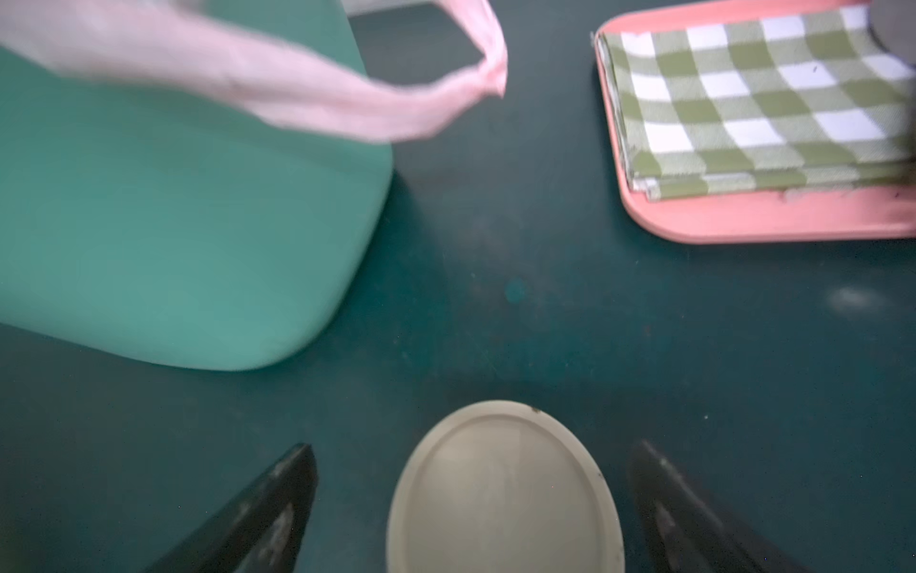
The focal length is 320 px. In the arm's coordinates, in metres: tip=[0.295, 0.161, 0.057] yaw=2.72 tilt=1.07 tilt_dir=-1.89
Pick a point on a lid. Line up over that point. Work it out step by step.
Lid: pixel (504, 502)
Spot straight below the gripper: (485, 473)
Gap right in the image ≈ 0.007 m
Gap up in the image ≈ -0.008 m
Image right, in the arm's axes = (cos(yaw), sin(yaw)) = (cos(2.72), sin(2.72)) = (-0.912, 0.409)
Image up, in the arm's axes = (-sin(yaw), cos(yaw)) = (-0.409, -0.912)
Move = gap right * image right + gap up * image up = 0.007 * (-0.912, 0.409) + (-0.008) * (-0.409, -0.912) = (-0.003, 0.010) m
Goal = tip + move = (0.295, 0.161) + (-0.003, 0.010) = (0.292, 0.171) m
Length of the move = sqrt((-0.003)^2 + 0.010^2) = 0.010 m
Lined up to begin with (within 0.02 m)? 0.010 < 0.02, so yes
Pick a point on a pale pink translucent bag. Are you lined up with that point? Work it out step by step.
Pale pink translucent bag: pixel (157, 42)
Spot straight below the gripper: (485, 473)
Gap right in the image ≈ -0.060 m
Gap up in the image ≈ 0.072 m
Image right, in the arm's axes = (cos(yaw), sin(yaw)) = (cos(2.72), sin(2.72)) = (-0.912, 0.409)
Image up, in the arm's axes = (-sin(yaw), cos(yaw)) = (-0.409, -0.912)
Move = gap right * image right + gap up * image up = -0.060 * (-0.912, 0.409) + 0.072 * (-0.409, -0.912) = (0.025, -0.090) m
Goal = tip + move = (0.295, 0.161) + (0.025, -0.090) = (0.320, 0.071) m
Length of the move = sqrt(0.025^2 + (-0.090)^2) = 0.093 m
Lined up (within 0.02 m)? 0.093 >= 0.02, so no
